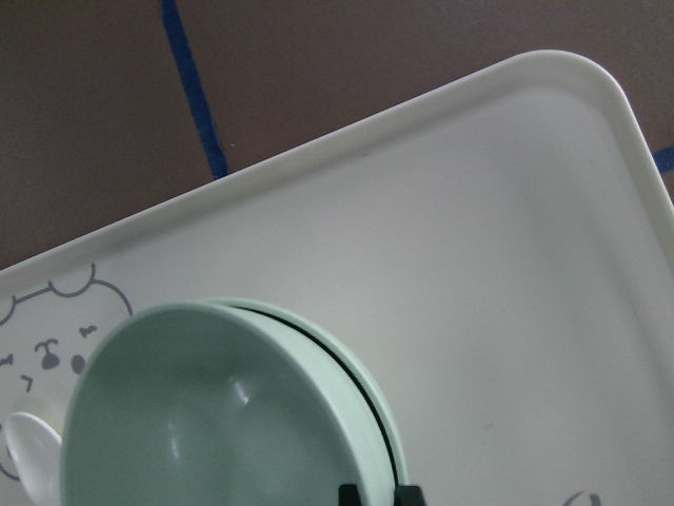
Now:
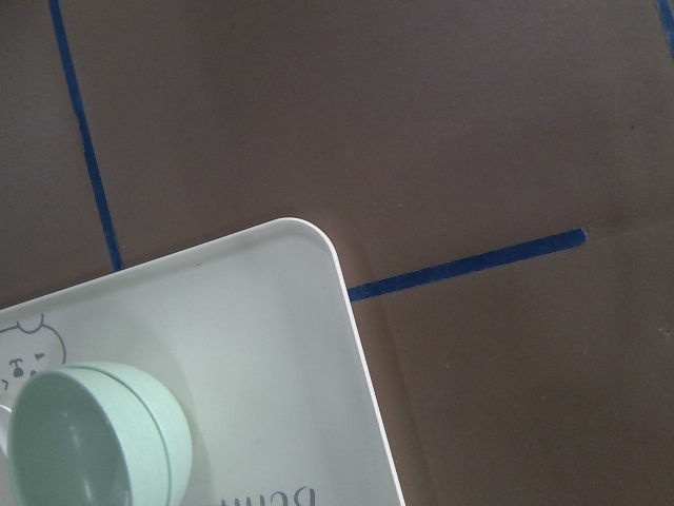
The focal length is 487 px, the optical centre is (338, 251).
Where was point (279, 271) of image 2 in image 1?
[507, 147]
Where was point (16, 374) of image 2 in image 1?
[47, 365]
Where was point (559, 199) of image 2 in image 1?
out of view
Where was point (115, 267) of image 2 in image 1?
[217, 176]
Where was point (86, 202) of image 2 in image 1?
[167, 87]
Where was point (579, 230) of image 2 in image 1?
out of view
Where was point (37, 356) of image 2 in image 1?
[84, 332]
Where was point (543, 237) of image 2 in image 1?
out of view
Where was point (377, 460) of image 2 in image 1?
out of view
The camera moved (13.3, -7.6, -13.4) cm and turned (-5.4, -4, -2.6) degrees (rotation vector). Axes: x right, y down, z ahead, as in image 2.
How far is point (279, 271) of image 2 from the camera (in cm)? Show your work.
In image 1: (507, 147)
Lens distortion: small
Without the rotation = (507, 147) rotated by (5.4, 4, 2.6) degrees = (557, 103)
Shift in x = 557 - 279 = 278 px
Pixels from centre = 557 - 338 = 219 px
Depth = (focal length * move right - pixels from centre * move ahead) / shift = (487 * 13.3 - 219 * (-13.4)) / 278 = (6477.1 - (-2934.6)) / 278 = 9411.7 / 278 = 33.9 cm
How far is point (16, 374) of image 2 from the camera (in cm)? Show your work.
In image 1: (47, 365)
Lens distortion: small
Without the rotation = (47, 365) rotated by (5.4, 4, 2.6) degrees = (92, 302)
Shift in x = 92 - 16 = 76 px
Pixels from centre = 92 - 338 = -246 px
Depth = (focal length * move right - pixels from centre * move ahead) / shift = (487 * 13.3 - (-246) * (-13.4)) / 76 = (6477.1 - 3296.4) / 76 = 3180.7 / 76 = 41.9 cm
